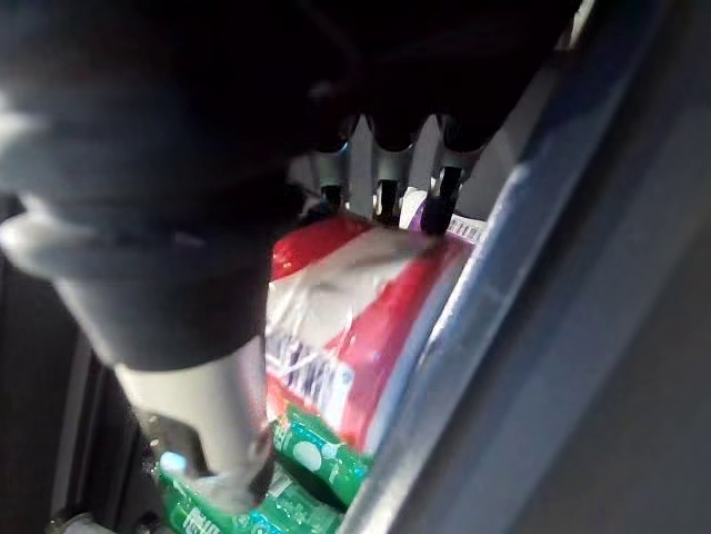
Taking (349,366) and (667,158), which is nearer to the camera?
(667,158)

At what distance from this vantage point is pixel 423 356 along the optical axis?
85mm

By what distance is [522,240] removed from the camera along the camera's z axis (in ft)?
0.232

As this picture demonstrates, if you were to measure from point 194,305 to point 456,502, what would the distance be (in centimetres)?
7.8

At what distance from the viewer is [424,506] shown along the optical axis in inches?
3.48

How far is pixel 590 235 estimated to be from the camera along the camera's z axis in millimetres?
66

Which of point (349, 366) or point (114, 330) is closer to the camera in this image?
point (114, 330)

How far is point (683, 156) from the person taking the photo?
0.062 m

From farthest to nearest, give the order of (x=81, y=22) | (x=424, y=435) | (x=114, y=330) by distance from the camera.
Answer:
(x=424, y=435)
(x=114, y=330)
(x=81, y=22)

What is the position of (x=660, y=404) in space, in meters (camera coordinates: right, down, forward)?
(0.067, 0.027, 0.072)

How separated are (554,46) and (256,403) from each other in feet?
0.337

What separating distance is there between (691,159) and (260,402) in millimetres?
103

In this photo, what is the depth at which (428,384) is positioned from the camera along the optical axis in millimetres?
83

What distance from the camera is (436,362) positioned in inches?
3.24

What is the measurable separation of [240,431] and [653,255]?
0.317 feet

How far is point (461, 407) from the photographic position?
3.10 inches

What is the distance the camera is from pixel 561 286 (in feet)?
0.227

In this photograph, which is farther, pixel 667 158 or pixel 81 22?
pixel 667 158

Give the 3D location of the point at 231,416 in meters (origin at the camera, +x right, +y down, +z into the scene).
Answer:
(-0.027, 0.033, 0.079)

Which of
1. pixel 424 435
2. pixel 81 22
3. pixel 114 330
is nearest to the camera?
pixel 81 22

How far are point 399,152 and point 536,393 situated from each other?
0.088m

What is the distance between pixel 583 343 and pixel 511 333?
0.014 meters

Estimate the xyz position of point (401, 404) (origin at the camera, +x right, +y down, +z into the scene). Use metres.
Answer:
(0.014, 0.033, 0.088)
